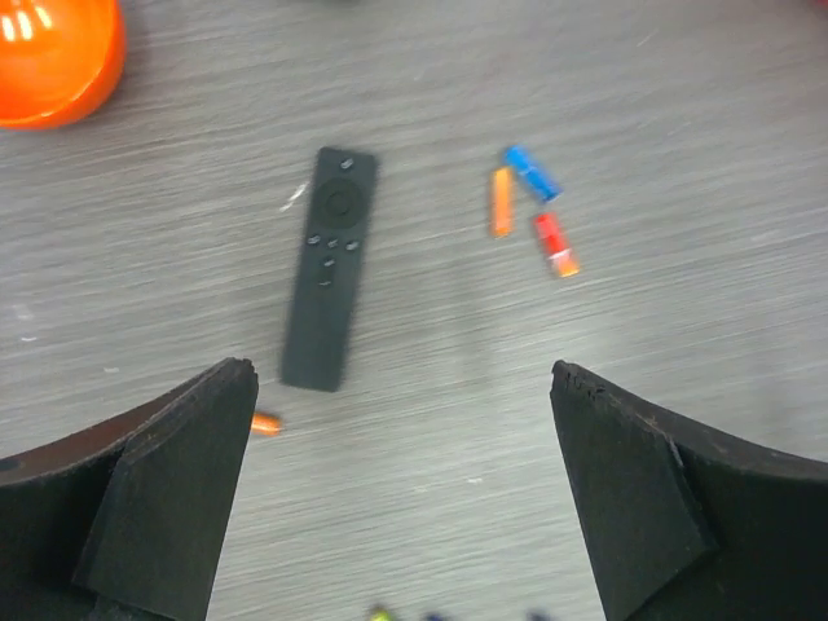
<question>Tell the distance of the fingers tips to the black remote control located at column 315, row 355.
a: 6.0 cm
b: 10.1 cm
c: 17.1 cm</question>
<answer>c</answer>
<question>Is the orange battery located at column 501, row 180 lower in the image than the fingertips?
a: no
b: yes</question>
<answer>a</answer>
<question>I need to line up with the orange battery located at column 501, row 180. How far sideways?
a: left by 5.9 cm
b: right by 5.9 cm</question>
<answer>b</answer>
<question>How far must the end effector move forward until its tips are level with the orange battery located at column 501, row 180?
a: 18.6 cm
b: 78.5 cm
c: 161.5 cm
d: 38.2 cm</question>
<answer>a</answer>
